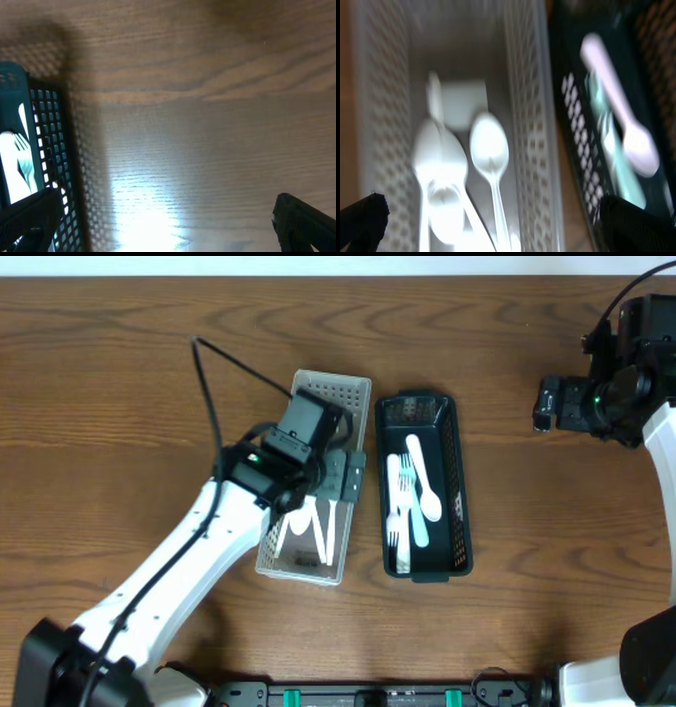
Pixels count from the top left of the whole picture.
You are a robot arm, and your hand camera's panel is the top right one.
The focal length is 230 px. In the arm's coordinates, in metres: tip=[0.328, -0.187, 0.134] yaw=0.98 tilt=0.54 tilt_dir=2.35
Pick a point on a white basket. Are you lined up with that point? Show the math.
White basket: at (529, 105)
Where the gripper would land: (474, 169)
Gap right in the image ≈ 0.058 m
Gap up in the image ≈ 0.068 m
Image right, in the arm's axes = (cos(yaw), sin(yaw)) = (cos(0.98), sin(0.98)) = (0.557, 0.830)
Image up, in the arm's axes = (-sin(yaw), cos(yaw)) = (-0.830, 0.557)
Move = gap right · image right + gap up · image up = 0.058 · (0.557, 0.830) + 0.068 · (-0.830, 0.557) = (-0.024, 0.086) m
New position = tip + move = (0.328, -0.187) + (-0.024, 0.086) = (0.304, -0.101) m
Length of the move = √((-0.024)² + 0.086²) = 0.089 m
Lined up (within 0.02 m)? 0.089 ≥ 0.02, so no
